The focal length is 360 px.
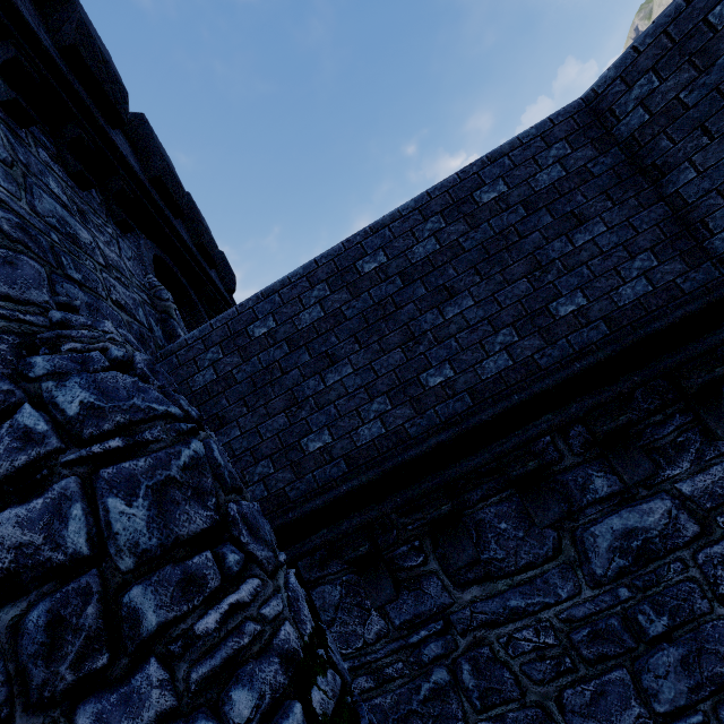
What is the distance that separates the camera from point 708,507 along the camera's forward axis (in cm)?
370

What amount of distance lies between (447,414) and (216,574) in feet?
8.25

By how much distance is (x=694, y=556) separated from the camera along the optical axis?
3672mm

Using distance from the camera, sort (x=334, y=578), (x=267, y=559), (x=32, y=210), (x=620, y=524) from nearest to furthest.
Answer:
(x=267, y=559)
(x=32, y=210)
(x=620, y=524)
(x=334, y=578)

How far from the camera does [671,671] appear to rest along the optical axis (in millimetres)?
3588

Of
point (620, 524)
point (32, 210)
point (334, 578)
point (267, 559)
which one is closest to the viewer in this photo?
point (267, 559)

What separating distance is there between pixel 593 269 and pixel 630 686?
4215 mm

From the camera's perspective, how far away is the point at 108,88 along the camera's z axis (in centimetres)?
603

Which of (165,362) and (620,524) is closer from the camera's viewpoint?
(620,524)

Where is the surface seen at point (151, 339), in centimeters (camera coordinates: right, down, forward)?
(-284, -30, 487)

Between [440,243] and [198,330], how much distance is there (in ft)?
10.1

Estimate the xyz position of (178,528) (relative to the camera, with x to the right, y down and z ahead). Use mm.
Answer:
(-1109, 1007, 2184)

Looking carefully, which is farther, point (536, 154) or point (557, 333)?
point (536, 154)

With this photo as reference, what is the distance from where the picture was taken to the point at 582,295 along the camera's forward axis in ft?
12.2

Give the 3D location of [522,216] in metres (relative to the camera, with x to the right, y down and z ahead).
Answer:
(1.74, -1.58, 3.93)

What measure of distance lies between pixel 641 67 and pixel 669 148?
848 mm

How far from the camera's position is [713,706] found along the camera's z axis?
11.5 ft

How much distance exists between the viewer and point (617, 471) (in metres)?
3.79

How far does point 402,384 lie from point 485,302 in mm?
1254

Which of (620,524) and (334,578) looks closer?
(620,524)

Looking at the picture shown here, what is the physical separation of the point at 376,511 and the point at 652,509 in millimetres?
2888

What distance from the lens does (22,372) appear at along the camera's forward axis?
7.93 ft

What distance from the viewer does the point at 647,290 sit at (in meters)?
3.61
